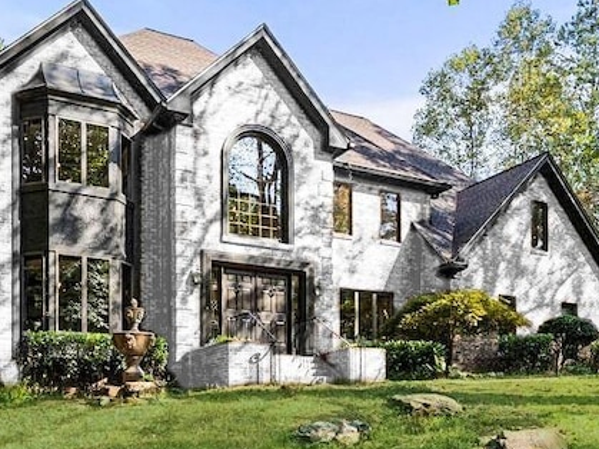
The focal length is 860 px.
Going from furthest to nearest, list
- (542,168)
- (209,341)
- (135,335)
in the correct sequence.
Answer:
(542,168), (209,341), (135,335)

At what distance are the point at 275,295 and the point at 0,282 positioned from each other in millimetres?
6459

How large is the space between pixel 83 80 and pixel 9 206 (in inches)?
124

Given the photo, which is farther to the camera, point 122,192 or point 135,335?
point 122,192

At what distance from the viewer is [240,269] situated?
66.0 ft

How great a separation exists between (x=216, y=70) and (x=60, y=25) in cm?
354

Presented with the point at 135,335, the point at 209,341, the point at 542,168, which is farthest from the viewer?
the point at 542,168

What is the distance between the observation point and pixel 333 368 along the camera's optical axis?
18981 mm

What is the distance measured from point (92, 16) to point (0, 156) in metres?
3.74

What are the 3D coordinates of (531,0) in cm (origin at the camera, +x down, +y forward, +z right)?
(-1027, 3921, 1063)

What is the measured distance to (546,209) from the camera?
26.0 meters

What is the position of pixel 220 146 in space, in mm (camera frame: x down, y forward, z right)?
(-1791, 19690, -1806)

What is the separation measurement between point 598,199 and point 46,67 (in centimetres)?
2613

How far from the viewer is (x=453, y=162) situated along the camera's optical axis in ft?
137

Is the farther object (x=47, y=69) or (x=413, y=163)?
(x=413, y=163)

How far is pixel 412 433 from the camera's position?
1195 centimetres

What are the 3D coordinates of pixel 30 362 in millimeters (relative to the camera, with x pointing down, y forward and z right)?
(2700, 16891, -5265)

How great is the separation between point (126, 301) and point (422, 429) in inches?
350

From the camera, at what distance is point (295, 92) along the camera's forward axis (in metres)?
21.1

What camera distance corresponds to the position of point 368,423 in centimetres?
1248

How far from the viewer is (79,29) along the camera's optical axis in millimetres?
18945

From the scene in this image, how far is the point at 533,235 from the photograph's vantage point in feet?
84.7
